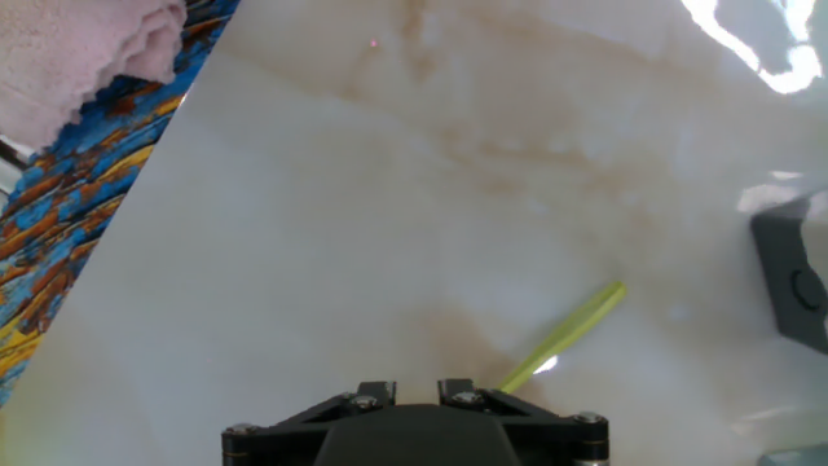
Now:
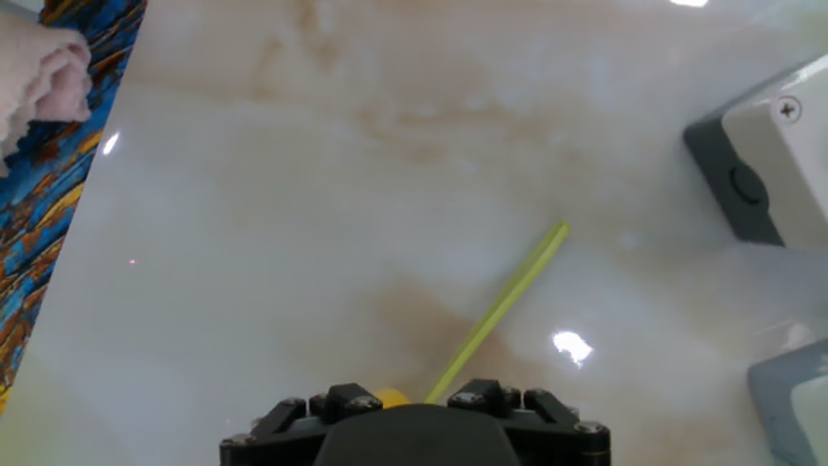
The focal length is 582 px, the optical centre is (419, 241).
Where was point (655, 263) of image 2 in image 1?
[696, 339]
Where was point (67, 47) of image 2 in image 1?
[168, 7]
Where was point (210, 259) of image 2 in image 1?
[266, 247]
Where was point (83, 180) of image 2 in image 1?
[154, 142]
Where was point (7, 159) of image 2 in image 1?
[81, 106]
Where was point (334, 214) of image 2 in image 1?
[397, 227]
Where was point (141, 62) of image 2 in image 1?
[236, 36]
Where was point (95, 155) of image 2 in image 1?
[171, 119]
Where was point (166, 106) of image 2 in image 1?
[252, 86]
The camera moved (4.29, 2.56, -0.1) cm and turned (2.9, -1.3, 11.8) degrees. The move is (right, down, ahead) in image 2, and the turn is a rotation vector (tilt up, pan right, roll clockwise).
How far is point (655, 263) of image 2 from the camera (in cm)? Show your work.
Same point in image 1: (696, 339)
Lens distortion: small
With the camera's turn undone = (696, 339) rotated by (-2.9, 1.3, -11.8) degrees = (732, 309)
Parallax in x = 732 - 655 = 77 px
Pixels from centre = 732 - 419 = 313 px
Depth = (focal length * move right - pixels from centre * move ahead) / parallax = (582 * 4.29 - 313 * (-0.1)) / 77 = (2496.78 - (-31.3)) / 77 = 2528.08 / 77 = 32.8 cm
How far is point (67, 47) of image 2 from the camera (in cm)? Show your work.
Same point in image 1: (168, 7)
Lens distortion: small
With the camera's turn undone = (168, 7) rotated by (-2.9, 1.3, -11.8) degrees = (149, 96)
Parallax in x = 149 - 67 = 82 px
Pixels from centre = 149 - 419 = -270 px
Depth = (focal length * move right - pixels from centre * move ahead) / parallax = (582 * 4.29 - (-270) * (-0.1)) / 82 = (2496.78 - 27) / 82 = 2469.78 / 82 = 30.1 cm
